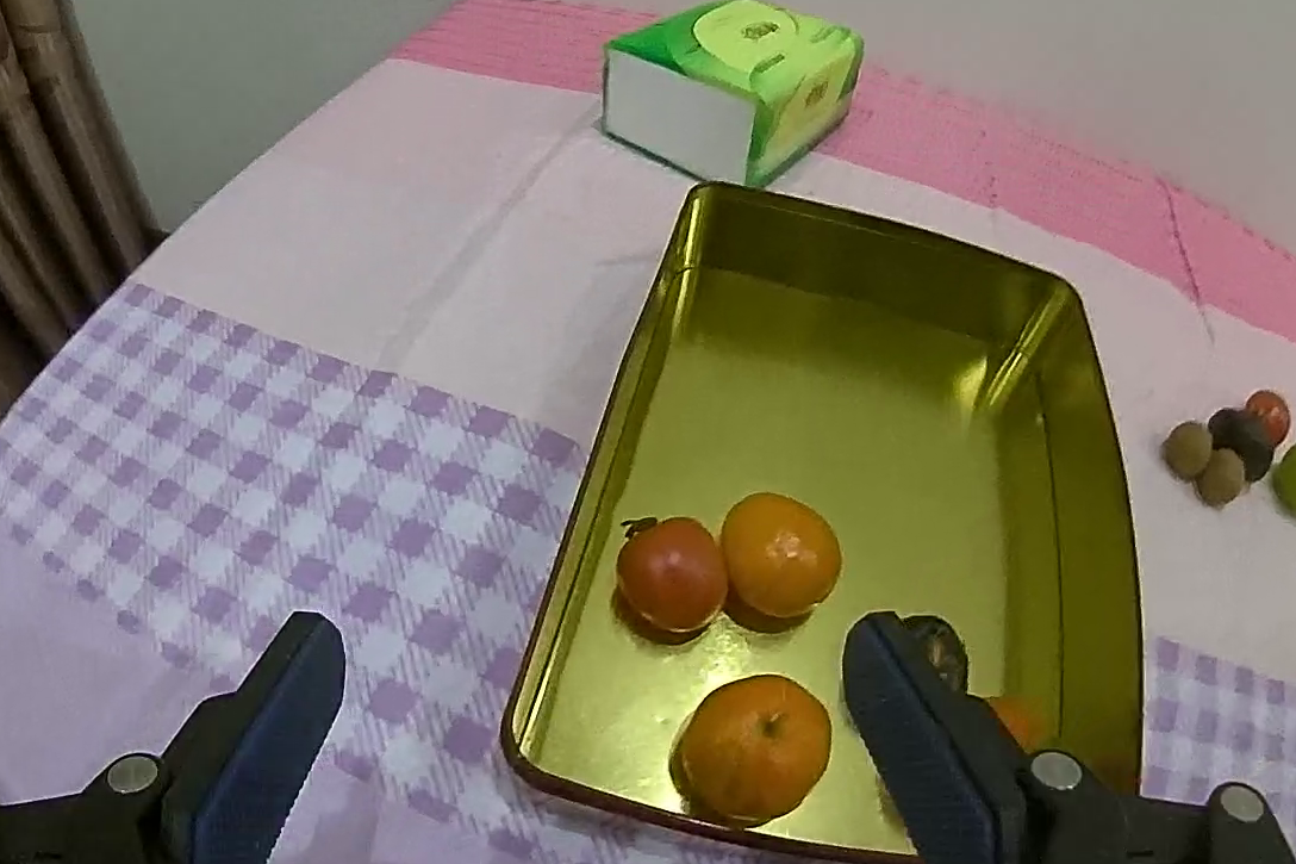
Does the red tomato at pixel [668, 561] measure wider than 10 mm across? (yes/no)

Yes

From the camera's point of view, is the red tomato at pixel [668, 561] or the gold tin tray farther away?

The gold tin tray

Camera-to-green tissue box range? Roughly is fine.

328 mm

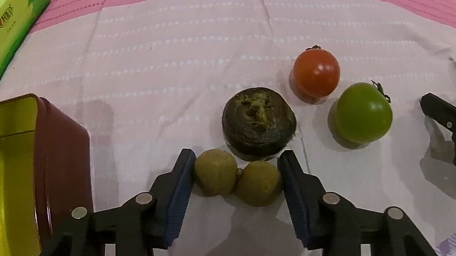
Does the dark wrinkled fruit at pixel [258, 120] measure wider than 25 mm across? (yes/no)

Yes

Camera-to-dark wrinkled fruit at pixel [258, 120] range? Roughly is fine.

113 mm

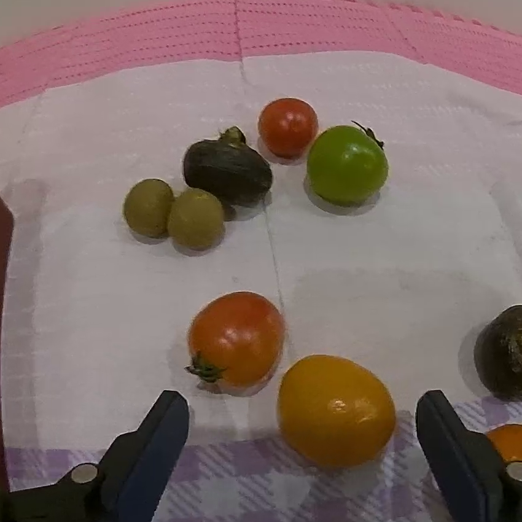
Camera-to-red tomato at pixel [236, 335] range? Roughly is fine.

118 mm

